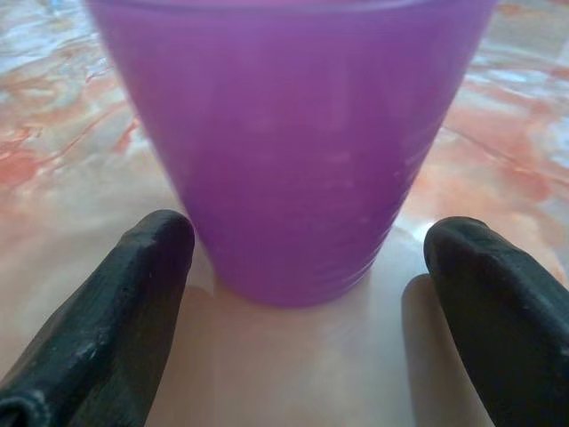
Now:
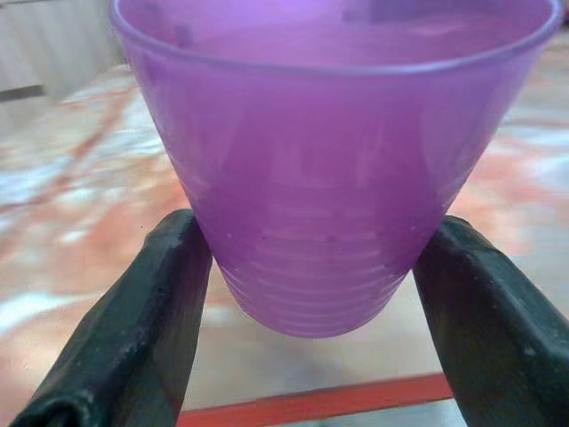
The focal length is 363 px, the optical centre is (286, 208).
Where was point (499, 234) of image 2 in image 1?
hidden
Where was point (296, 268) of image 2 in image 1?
moved
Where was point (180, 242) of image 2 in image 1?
on the gripper
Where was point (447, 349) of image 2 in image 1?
on the gripper
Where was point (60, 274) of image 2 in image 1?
out of view
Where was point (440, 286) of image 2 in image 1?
on the gripper
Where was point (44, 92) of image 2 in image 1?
out of view
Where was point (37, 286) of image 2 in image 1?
out of view
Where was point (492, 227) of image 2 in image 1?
hidden
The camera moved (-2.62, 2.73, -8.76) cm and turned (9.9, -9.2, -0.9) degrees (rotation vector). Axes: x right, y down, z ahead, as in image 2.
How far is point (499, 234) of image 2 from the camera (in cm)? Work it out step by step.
Same point in image 1: hidden, so can't triangulate
Depth by eye ≈ 18.6 cm
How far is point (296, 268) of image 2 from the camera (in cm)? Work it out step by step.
Same point in image 1: it moved, so can't triangulate
Depth by eye ≈ 7.0 cm
